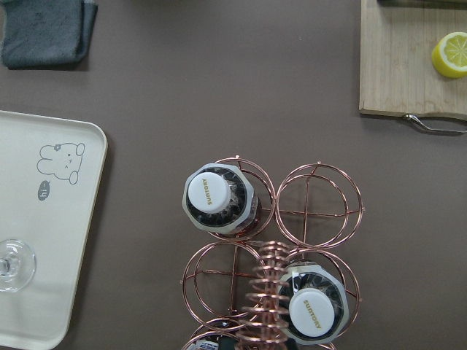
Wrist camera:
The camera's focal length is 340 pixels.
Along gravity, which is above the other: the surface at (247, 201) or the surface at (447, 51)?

The surface at (247, 201)

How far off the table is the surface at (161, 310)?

0.000 meters

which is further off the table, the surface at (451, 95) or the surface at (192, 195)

The surface at (192, 195)

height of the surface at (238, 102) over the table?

0.000 meters

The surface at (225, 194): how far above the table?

0.213 meters

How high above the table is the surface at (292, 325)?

0.170 meters

